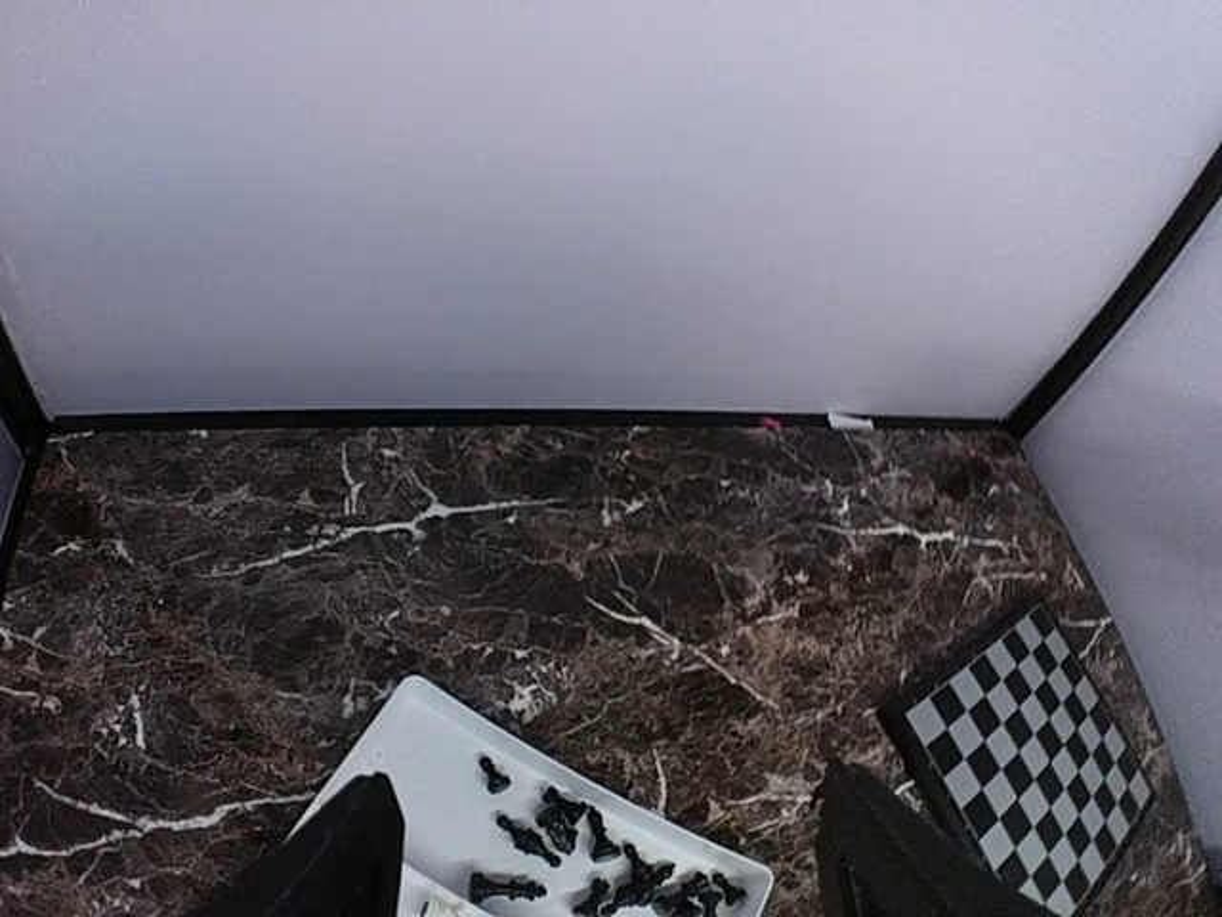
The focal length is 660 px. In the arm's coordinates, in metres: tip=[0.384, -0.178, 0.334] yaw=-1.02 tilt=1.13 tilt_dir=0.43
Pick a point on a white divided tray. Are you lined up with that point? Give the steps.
White divided tray: pixel (426, 740)
Where the gripper would land if lowered straight down: (473, 887)
Error right in the picture: about -0.035 m
Error up in the picture: about 0.093 m
Picture right, in the arm's axes = (cos(yaw), sin(yaw)) = (cos(-1.02), sin(-1.02)) = (0.523, -0.852)
Picture up, in the arm's axes = (-sin(yaw), cos(yaw)) = (0.852, 0.523)
Move = error right * picture right + error up * picture up = -0.035 * (0.523, -0.852) + 0.093 * (0.852, 0.523) = (0.061, 0.078) m
Goal = tip + move = (0.384, -0.178) + (0.061, 0.078) = (0.445, -0.100) m
Distance to move = sqrt(0.061^2 + 0.078^2) = 0.099 m
Lined up (within 0.02 m)? 0.099 >= 0.02, so no
